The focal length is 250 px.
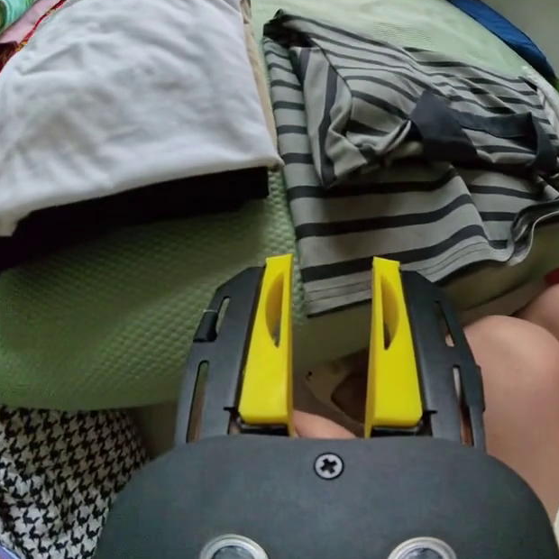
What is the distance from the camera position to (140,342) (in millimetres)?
164

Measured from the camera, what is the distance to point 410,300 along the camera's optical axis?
3.45 inches

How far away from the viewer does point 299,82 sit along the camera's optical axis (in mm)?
207

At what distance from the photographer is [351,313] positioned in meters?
0.180

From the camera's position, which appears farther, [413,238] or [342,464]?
[413,238]

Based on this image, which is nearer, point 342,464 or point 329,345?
point 342,464

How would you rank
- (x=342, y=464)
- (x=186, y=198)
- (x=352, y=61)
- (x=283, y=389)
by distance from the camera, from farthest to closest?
(x=352, y=61) → (x=186, y=198) → (x=283, y=389) → (x=342, y=464)

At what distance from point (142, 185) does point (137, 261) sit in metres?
0.060

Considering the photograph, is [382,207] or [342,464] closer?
[342,464]

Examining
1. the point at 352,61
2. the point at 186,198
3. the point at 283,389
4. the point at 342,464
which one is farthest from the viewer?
the point at 352,61

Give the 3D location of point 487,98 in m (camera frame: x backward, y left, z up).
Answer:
(-0.215, -0.276, 0.260)

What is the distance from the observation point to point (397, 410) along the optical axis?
59mm

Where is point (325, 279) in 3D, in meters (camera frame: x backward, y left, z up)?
(-0.178, -0.032, 0.000)

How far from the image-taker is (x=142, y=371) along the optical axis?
16.9cm

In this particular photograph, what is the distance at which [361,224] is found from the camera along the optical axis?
7.18 inches

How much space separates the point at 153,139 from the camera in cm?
13.0

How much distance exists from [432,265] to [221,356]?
171 mm

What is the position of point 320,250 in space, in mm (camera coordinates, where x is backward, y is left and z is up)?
(-180, -29, 21)

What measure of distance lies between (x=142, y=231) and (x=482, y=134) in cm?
35.9

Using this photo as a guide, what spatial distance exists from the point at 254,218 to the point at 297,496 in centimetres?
17.0

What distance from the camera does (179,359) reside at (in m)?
0.172

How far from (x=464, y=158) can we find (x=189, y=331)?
28.0 centimetres

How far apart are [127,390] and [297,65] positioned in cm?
33.1
